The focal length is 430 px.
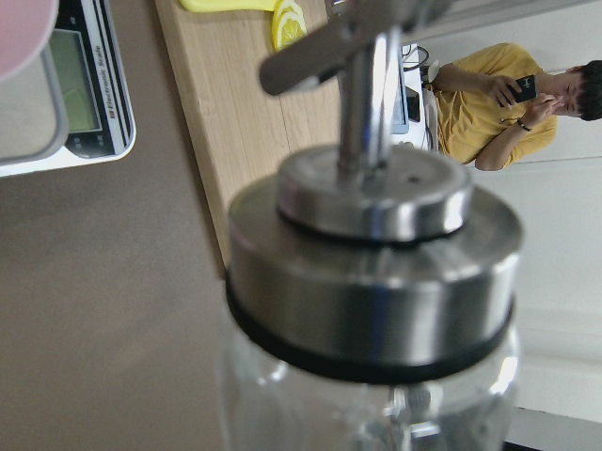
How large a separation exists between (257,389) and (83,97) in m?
0.187

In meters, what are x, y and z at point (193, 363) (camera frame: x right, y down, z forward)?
(-0.084, 0.108, 0.336)

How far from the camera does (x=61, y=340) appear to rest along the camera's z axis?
0.821ft

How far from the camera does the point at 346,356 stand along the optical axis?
0.203m

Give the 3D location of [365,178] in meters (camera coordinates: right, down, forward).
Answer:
(0.032, -0.024, 0.223)

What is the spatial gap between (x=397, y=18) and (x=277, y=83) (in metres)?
0.059

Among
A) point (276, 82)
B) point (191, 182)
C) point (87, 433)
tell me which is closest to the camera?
point (276, 82)

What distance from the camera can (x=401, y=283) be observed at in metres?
0.198

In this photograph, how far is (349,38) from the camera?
17.5cm

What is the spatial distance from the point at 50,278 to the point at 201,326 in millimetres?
127

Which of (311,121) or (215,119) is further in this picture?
(311,121)

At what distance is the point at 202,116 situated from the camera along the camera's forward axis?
0.325m

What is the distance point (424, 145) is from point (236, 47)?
0.925 m

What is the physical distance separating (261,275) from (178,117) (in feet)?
0.554

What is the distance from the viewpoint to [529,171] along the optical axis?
2.157 m

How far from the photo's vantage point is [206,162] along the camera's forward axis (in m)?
0.336

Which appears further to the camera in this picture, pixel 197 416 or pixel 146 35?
pixel 197 416

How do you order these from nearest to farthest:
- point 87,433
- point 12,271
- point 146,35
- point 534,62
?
point 12,271, point 87,433, point 146,35, point 534,62

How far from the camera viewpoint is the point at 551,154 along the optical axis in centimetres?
209.0

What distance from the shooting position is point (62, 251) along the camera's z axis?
0.825ft

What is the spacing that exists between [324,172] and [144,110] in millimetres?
148

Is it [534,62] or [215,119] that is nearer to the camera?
[215,119]

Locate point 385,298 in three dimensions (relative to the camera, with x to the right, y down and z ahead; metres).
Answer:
(0.037, 0.034, 0.196)
